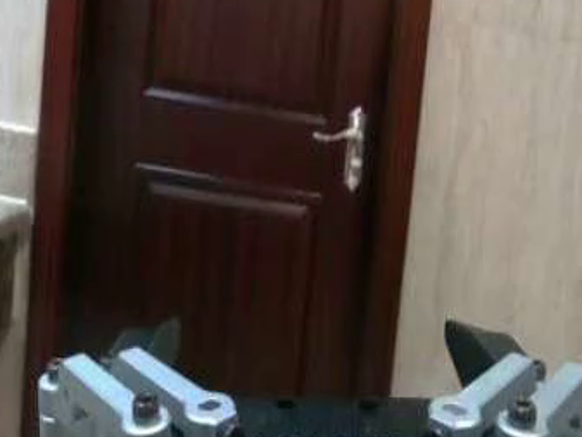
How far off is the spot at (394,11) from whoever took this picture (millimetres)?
1197 millimetres.
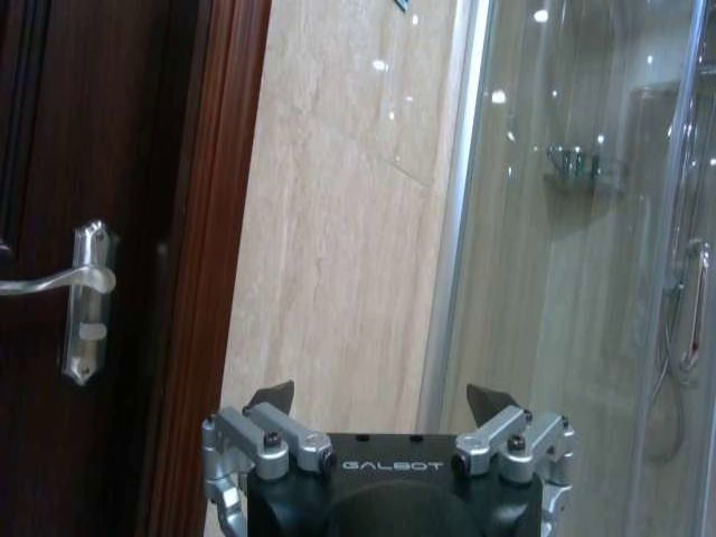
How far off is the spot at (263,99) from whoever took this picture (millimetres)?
467 millimetres.
